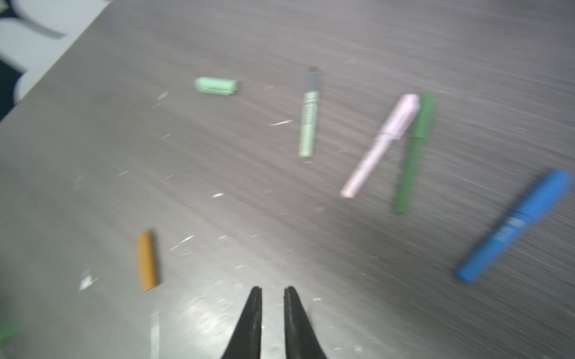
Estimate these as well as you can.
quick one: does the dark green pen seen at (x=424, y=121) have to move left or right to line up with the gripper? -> left
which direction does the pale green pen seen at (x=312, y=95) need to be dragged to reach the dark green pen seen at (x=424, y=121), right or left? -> right
